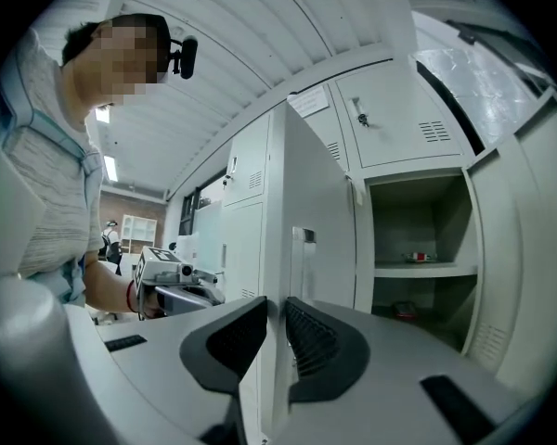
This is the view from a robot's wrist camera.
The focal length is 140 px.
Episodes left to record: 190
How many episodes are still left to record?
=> 190 episodes
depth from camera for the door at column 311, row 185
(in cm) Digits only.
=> 14.4
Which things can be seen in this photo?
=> Metal cabinets, open shelves, small items, gripper jaws, people, ceiling lights
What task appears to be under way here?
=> Using a gripper at an open metal cabinet
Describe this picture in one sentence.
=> A wide-angle view past a dark two-fingered gripper shows pale metal cabinets, one with its door open onto shelves holding small items, and a person with a head-mounted device standing at the left.
